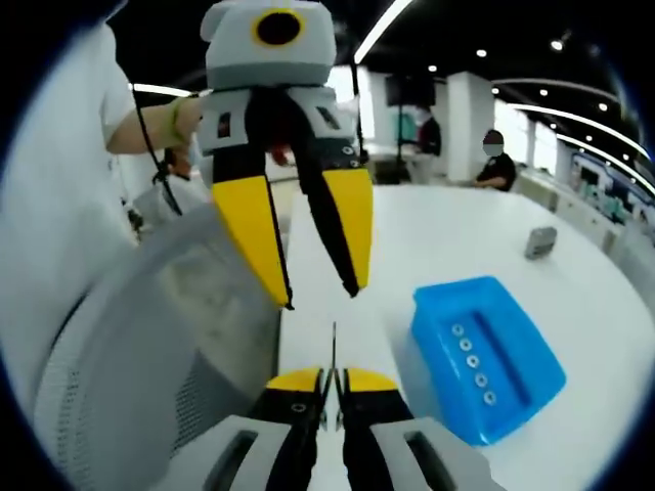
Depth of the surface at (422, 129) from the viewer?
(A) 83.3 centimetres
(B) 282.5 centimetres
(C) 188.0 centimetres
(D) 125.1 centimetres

(C)

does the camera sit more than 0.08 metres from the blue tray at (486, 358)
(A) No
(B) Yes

(B)

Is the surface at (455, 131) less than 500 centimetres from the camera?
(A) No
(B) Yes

(B)

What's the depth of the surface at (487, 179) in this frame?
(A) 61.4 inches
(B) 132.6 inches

(A)

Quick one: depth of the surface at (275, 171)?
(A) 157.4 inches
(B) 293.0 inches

(A)

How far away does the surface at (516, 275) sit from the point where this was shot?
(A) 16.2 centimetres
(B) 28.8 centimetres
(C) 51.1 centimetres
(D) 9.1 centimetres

(B)

